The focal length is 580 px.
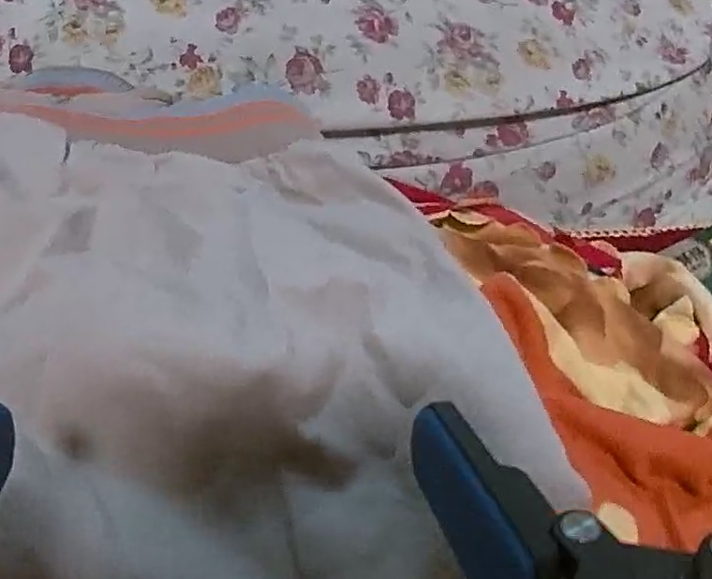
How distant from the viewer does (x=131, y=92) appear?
1.073 ft

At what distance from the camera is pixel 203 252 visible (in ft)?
0.591

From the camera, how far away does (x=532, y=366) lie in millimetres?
239

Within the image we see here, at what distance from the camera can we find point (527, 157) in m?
0.394

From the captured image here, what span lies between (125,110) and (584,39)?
0.337m

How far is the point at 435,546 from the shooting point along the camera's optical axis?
0.140 m

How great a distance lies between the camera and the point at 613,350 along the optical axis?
27.0 centimetres

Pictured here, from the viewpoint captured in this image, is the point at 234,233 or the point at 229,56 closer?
the point at 234,233

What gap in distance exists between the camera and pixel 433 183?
1.279 ft

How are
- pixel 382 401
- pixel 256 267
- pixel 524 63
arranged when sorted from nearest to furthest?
pixel 382 401, pixel 256 267, pixel 524 63

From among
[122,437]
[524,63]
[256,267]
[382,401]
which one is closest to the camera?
[122,437]

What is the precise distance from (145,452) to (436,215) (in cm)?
24.3

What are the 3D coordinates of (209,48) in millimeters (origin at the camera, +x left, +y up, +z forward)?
(90, 156, 339)

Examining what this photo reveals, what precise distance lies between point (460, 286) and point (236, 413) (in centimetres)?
8.7

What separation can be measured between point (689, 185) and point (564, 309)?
0.244m

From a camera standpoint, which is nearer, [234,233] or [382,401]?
[382,401]

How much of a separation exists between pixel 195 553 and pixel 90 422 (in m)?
0.044

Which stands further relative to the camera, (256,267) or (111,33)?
(111,33)

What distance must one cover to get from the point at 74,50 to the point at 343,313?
0.287m

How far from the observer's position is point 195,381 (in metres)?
0.144

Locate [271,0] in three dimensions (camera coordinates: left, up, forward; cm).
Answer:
(4.8, 19.0, 34.3)

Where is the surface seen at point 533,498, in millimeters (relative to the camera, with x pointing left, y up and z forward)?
(-32, -36, 92)

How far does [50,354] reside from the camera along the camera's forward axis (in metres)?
0.140
